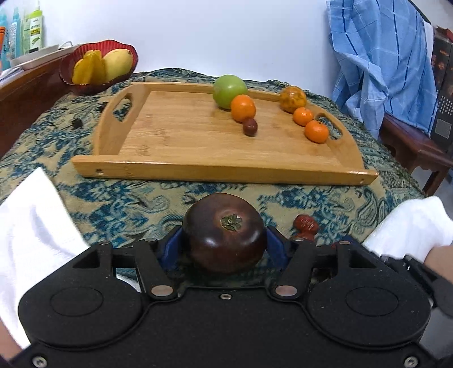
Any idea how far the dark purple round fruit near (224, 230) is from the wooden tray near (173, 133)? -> ~180 mm
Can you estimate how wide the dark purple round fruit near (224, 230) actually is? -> ~52 mm
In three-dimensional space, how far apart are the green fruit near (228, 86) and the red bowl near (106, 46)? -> ~461 mm
